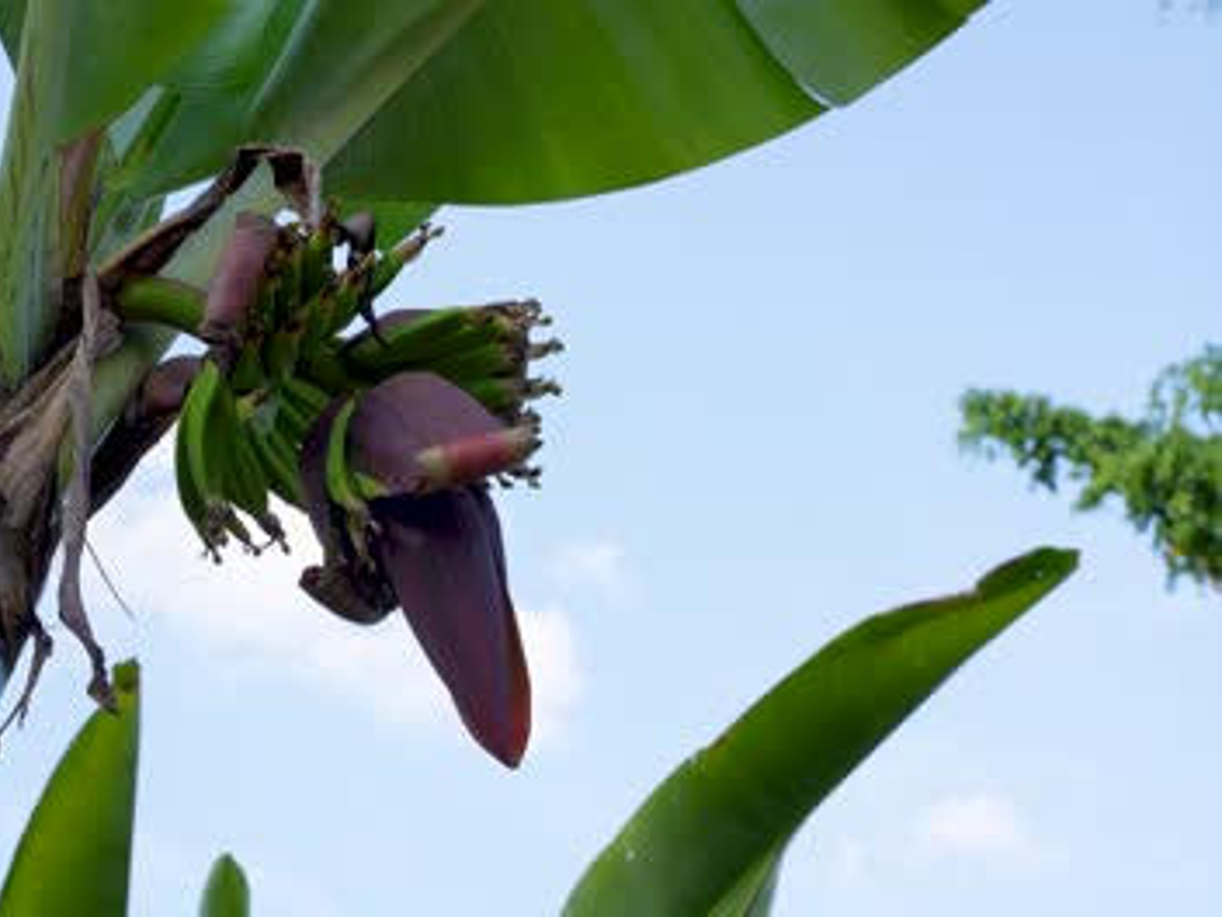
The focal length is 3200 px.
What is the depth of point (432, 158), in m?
2.87
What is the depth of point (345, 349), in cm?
236.6
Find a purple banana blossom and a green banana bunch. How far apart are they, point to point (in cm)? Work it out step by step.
Purple banana blossom: at (428, 543), depth ≈ 222.2 cm
Green banana bunch: at (321, 366), depth ≈ 236.6 cm
Difference across the image ≈ 14.9 cm
Depth difference = 236.6 - 222.2 = 14.4 cm
Distance = √(difference across the image² + depth difference²) = √(14.9² + 14.4²) = 20.7 cm
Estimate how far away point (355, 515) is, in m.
2.23
